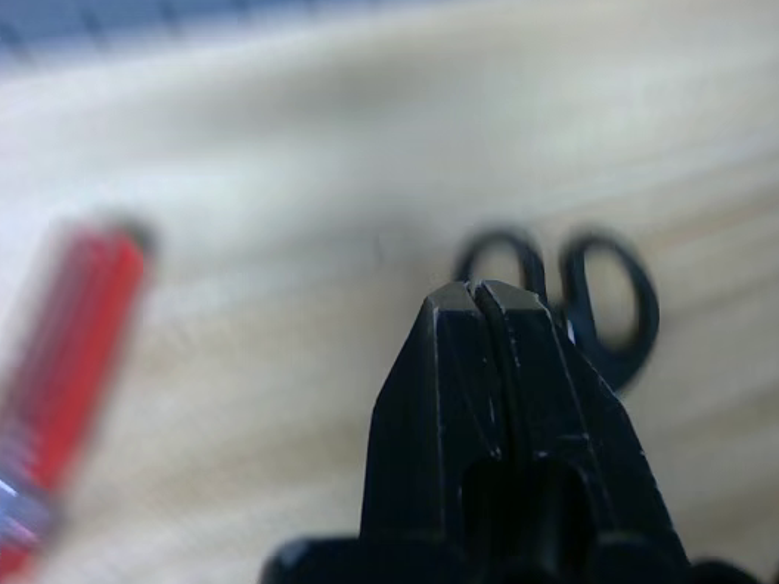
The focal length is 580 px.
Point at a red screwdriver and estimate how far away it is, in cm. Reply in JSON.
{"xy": [59, 397], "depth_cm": 15.0}
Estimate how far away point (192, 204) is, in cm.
18.1
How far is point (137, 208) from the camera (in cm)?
17.8
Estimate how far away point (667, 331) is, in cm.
18.6
